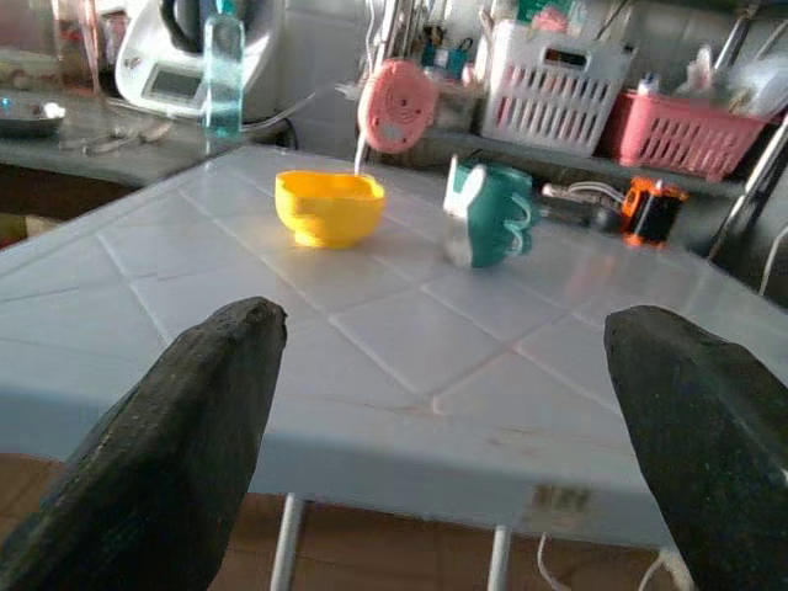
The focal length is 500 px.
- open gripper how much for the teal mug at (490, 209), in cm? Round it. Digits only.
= 9
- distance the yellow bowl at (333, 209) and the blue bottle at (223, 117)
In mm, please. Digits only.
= 598
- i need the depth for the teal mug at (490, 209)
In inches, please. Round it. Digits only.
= 19
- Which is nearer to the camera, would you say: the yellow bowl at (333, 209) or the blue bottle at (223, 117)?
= yellow bowl
